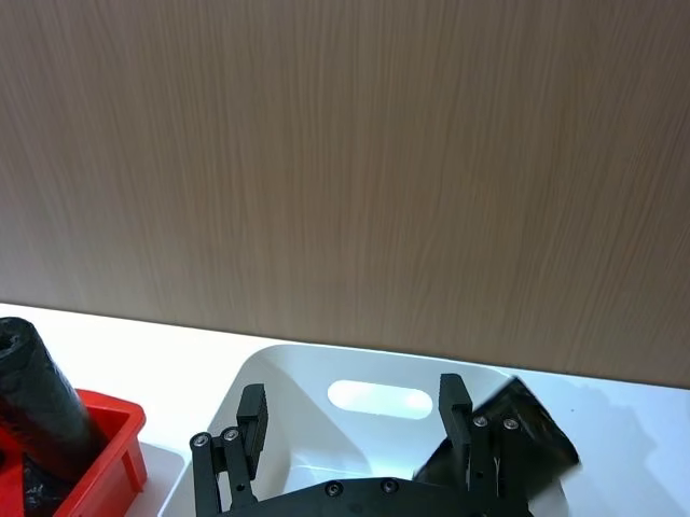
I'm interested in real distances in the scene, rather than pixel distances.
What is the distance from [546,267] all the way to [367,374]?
207 mm

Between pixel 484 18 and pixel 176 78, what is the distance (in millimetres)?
260

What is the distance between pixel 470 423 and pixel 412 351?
0.342m

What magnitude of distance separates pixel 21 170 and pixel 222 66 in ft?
0.857

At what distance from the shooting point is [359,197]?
0.396m

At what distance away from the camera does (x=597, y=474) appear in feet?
1.158

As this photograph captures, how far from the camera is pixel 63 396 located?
252 millimetres

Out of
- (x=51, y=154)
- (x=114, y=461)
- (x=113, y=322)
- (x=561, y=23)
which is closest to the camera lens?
(x=114, y=461)

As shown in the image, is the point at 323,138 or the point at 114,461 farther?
the point at 323,138

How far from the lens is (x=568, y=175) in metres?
0.353

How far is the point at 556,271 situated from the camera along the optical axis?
1.301 ft

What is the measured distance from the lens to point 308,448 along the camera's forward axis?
1.139 feet

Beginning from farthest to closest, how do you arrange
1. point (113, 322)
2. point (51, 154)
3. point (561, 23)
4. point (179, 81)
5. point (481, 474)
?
1. point (113, 322)
2. point (51, 154)
3. point (179, 81)
4. point (561, 23)
5. point (481, 474)

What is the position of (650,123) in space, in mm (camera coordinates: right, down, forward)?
(237, -105, 324)

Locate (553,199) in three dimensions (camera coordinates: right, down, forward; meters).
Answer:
(0.182, -0.051, 0.366)

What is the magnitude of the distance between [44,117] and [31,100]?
1.8 centimetres

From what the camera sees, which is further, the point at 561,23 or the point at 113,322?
the point at 113,322

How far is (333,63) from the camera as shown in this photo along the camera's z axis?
34.6 cm

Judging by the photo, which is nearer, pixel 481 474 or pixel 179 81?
pixel 481 474

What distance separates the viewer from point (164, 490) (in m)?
0.330

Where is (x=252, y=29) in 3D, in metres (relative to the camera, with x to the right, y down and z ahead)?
(-0.073, -0.188, 0.344)

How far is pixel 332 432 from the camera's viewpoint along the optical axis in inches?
13.33

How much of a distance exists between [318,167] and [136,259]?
9.49 inches
